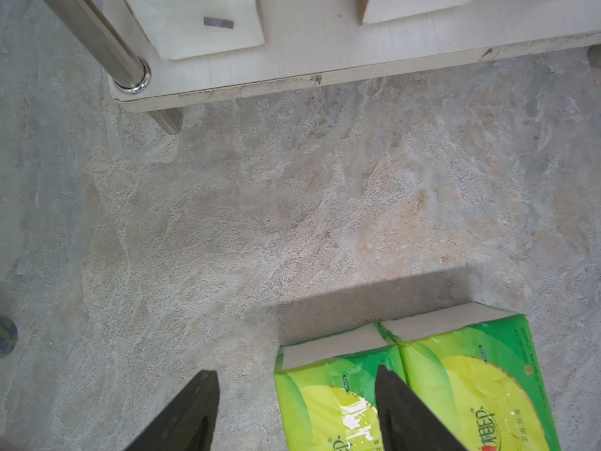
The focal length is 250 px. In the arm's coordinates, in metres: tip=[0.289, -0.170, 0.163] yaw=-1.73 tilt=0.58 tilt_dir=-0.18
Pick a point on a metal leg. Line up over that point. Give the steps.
Metal leg: at (600, 55)
Spot straight below the gripper: (297, 310)
Offset right in the image: about 0.307 m
Offset up in the image: about 0.236 m
Image right, in the arm's axes = (cos(yaw), sin(yaw)) = (cos(-1.73), sin(-1.73)) = (-0.159, -0.987)
Image up, in the arm's axes = (-sin(yaw), cos(yaw)) = (0.987, -0.159)
Move = offset right * image right + offset up * image up = 0.307 * (-0.159, -0.987) + 0.236 * (0.987, -0.159) = (0.184, -0.341) m
New position = tip + move = (0.289, -0.170) + (0.184, -0.341) = (0.473, -0.511) m
Length of the move = sqrt(0.184^2 + (-0.341)^2) = 0.387 m
Lined up before the move (within 0.02 m)? 0.387 >= 0.02, so no
